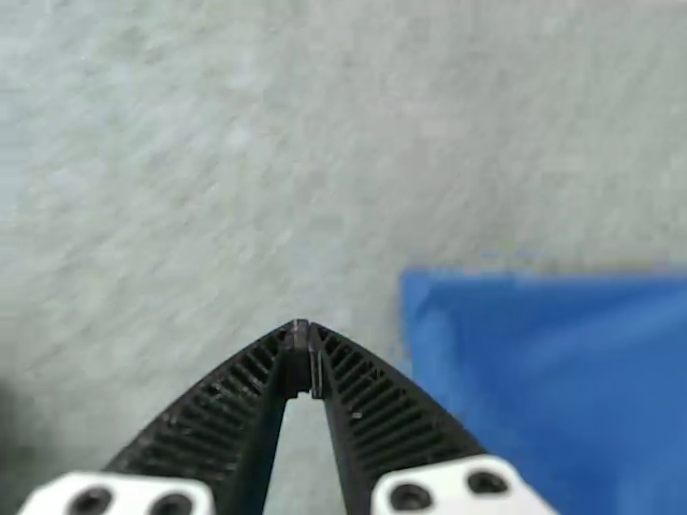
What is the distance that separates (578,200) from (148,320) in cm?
22.7

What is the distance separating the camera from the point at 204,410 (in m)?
0.094

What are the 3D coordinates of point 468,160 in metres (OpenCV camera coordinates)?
(0.072, -0.049, 0.259)

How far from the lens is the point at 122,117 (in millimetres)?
240

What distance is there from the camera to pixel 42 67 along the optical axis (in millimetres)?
239

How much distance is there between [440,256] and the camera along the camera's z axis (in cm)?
24.8

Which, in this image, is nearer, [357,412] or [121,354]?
[357,412]

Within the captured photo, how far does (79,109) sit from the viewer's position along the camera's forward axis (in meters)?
0.238

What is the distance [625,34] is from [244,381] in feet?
0.992

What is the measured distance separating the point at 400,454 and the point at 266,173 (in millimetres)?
182

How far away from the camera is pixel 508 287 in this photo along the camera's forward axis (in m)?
0.244

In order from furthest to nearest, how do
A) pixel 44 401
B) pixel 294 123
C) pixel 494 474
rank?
pixel 294 123 → pixel 44 401 → pixel 494 474

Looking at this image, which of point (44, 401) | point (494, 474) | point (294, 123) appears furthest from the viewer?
point (294, 123)

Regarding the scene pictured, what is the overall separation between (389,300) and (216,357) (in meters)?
0.087

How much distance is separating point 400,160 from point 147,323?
148 mm

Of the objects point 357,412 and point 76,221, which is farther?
point 76,221

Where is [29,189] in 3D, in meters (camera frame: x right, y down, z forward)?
(-0.141, -0.030, 0.229)

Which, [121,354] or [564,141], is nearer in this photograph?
[121,354]

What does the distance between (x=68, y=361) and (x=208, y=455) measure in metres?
0.168

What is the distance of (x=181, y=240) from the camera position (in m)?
0.234

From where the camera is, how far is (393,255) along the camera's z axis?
24.5cm

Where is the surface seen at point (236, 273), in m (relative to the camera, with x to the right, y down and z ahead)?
(-0.046, 0.009, 0.234)

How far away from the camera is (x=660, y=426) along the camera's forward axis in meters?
0.246
